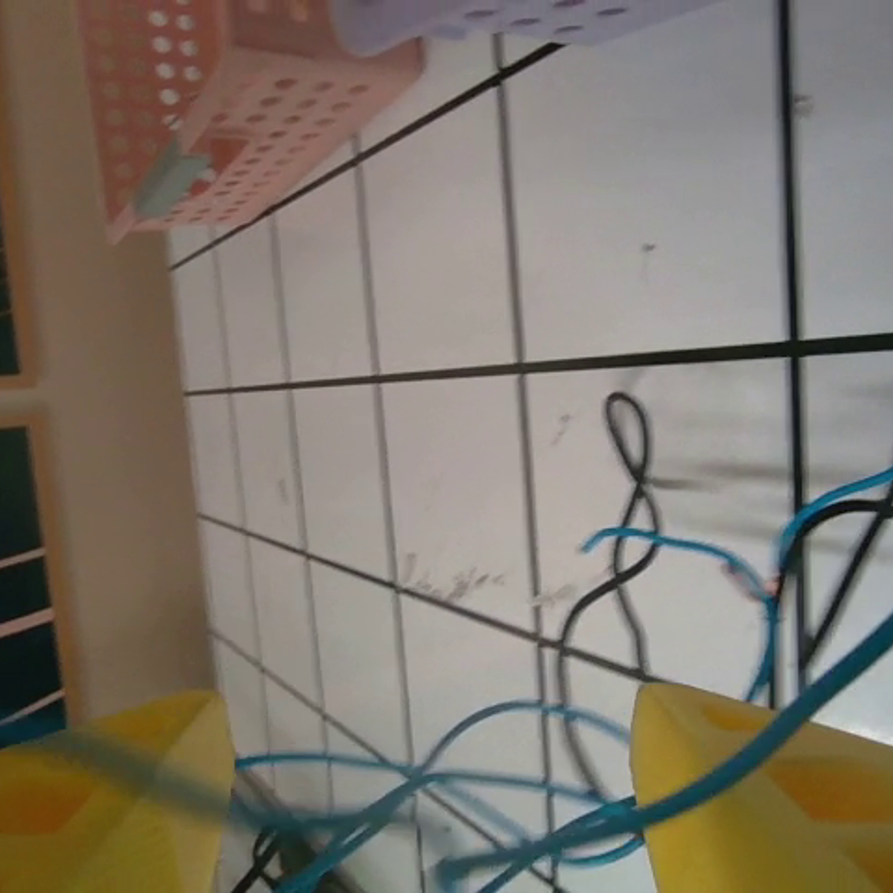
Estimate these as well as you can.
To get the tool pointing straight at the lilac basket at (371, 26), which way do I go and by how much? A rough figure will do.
left: 1cm and up: 9cm
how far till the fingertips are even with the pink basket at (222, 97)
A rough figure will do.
approx. 21cm
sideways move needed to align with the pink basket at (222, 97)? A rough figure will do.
left: 7cm
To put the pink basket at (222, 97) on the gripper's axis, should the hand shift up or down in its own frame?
up
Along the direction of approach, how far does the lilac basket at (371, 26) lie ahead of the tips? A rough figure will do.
approx. 12cm
